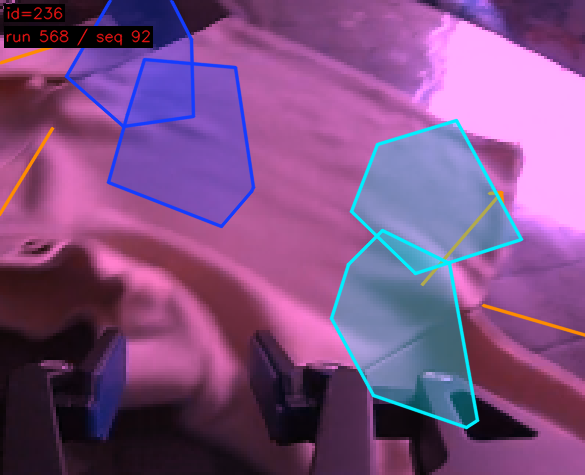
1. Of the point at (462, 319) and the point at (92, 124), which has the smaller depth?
The point at (462, 319).
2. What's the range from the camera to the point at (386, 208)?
29.4 centimeters.
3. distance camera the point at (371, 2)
57.9 centimeters.
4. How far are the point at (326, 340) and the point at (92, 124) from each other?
18.6 centimeters.
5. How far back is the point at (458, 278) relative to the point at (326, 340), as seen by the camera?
4.6 centimeters.
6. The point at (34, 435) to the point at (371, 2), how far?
61.3 centimeters.
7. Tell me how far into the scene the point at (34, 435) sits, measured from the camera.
6.7 centimeters.
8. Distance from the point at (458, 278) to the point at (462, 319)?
2.9 centimeters.
